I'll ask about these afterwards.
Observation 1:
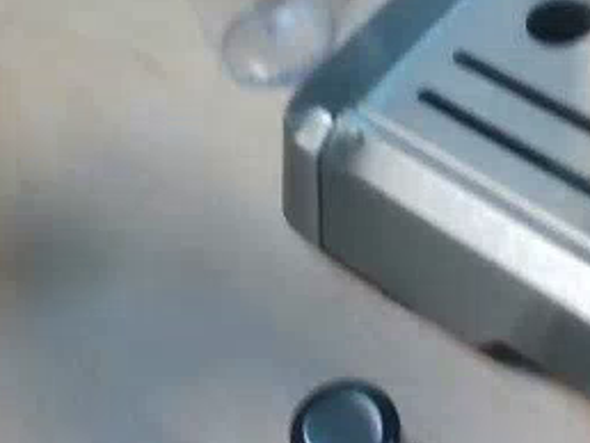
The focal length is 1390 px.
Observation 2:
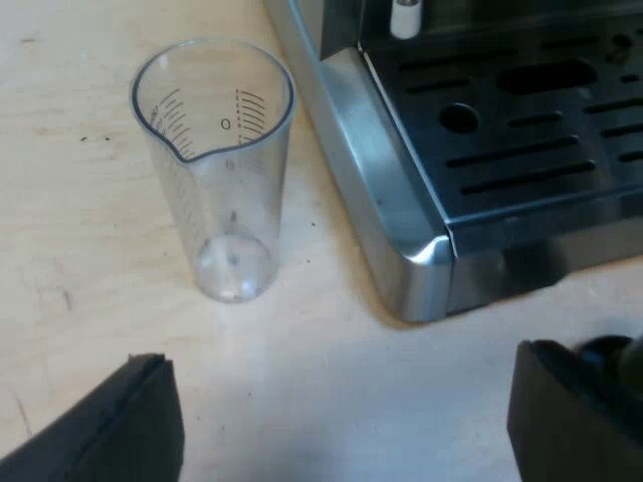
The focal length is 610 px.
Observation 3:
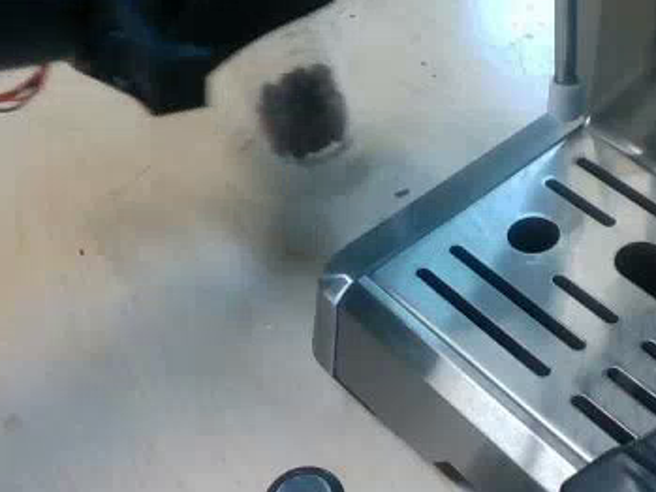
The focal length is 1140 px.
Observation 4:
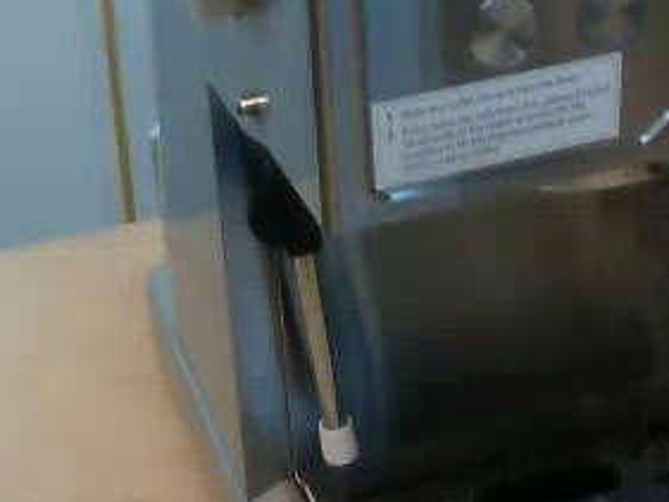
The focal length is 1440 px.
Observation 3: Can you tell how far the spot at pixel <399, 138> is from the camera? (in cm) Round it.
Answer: 55 cm
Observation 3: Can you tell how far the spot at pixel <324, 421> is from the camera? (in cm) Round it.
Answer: 44 cm
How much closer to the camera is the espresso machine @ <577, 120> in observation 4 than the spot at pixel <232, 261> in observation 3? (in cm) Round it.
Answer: 13 cm
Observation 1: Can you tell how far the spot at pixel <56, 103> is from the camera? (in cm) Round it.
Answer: 48 cm
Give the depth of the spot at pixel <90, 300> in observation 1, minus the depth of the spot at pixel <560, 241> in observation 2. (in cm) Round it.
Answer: 17 cm
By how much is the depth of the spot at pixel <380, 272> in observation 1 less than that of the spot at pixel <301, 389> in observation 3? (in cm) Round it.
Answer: 6 cm
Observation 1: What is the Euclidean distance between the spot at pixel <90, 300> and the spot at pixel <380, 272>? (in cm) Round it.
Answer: 10 cm
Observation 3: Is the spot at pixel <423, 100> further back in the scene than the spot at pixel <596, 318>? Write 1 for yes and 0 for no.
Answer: 1
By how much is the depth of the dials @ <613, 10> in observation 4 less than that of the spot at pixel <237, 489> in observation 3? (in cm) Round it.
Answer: 6 cm
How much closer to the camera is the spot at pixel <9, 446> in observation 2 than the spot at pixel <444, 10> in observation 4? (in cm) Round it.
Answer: 10 cm
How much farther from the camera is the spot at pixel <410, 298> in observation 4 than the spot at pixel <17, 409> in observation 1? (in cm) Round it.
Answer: 11 cm
